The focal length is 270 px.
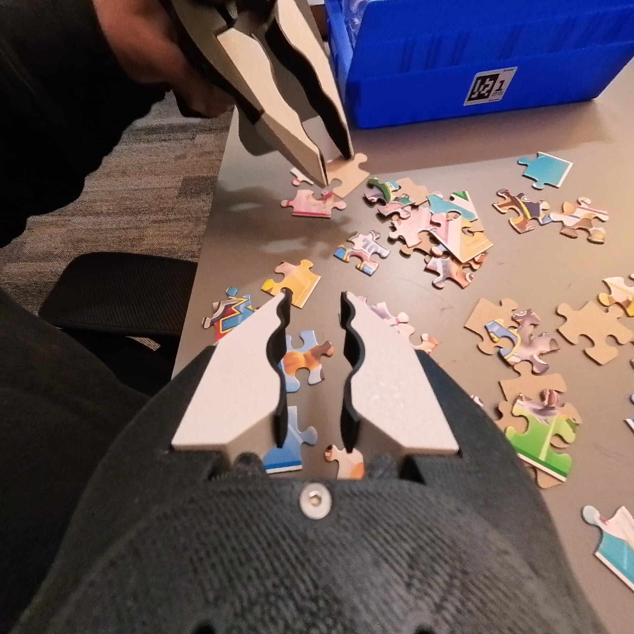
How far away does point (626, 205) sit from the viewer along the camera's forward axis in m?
0.236

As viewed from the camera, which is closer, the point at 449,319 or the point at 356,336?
the point at 356,336

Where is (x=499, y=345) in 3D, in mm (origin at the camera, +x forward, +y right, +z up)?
(193, 132, -20)

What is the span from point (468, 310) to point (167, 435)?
0.212m

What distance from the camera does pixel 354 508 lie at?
0.049 meters

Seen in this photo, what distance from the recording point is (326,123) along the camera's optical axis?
207mm

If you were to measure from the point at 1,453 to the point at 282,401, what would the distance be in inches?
5.81

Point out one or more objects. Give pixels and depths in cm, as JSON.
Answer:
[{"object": "black chair", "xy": [113, 291], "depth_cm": 28.1}, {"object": "blue bin", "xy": [480, 51], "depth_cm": 24.5}]

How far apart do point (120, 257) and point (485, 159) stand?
40.6 cm

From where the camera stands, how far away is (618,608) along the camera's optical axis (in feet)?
0.442

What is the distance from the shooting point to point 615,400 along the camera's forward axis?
0.174 meters

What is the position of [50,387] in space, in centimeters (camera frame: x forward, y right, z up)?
(15.4, -15.4, -4.1)

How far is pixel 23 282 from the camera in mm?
1142

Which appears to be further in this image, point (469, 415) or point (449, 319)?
point (449, 319)

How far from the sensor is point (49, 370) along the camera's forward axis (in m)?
0.159

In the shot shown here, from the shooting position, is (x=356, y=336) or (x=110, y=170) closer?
(x=356, y=336)

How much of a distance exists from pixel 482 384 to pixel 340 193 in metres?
0.209

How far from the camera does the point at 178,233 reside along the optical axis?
3.918 ft
